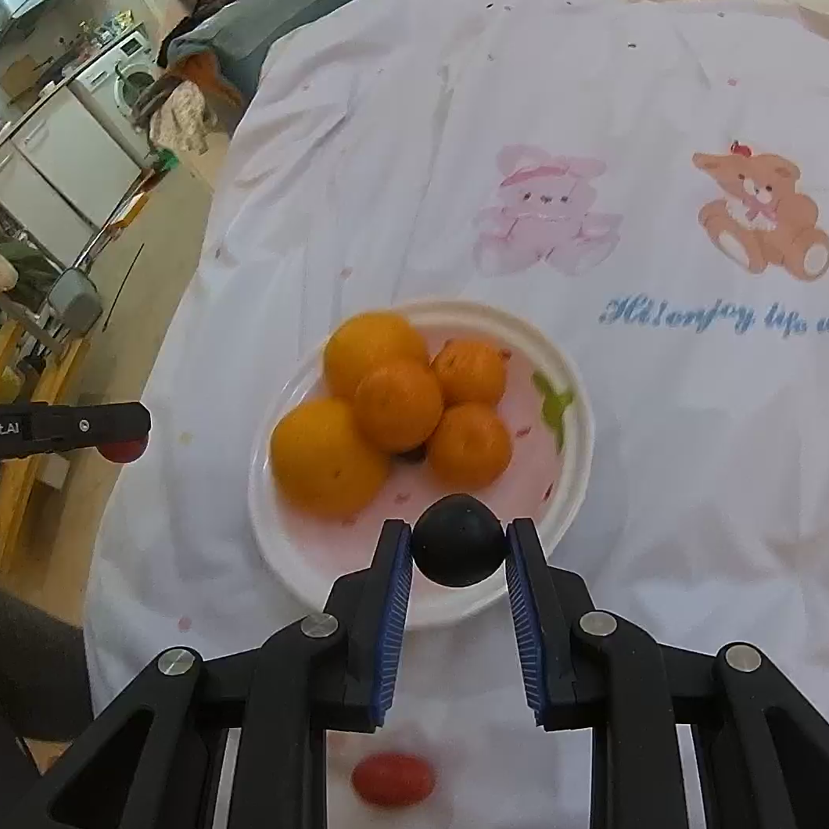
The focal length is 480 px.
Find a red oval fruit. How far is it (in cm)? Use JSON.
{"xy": [392, 778], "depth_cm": 16.6}
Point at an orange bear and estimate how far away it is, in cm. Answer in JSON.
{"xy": [764, 217], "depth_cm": 27.1}
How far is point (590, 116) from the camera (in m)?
0.368
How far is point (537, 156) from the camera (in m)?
0.361
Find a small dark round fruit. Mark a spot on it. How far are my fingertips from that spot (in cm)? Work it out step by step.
Where the fingertips would meet: at (463, 545), depth: about 12.9 cm
Small dark round fruit: at (459, 538), depth: about 11.6 cm
Ahead = object depth - fingertip depth = 11.6 - 12.9 = -1.3 cm
Right of the fingertips: about -0.1 cm
Down from the fingertips: about -0.6 cm
Distance = sqrt(ahead^2 + right^2 + down^2) = sqrt((-1.3)^2 + (-0.1)^2 + (-0.6)^2) = 1.4 cm
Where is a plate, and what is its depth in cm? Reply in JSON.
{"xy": [576, 440], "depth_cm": 23.2}
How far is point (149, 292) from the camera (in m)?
1.387
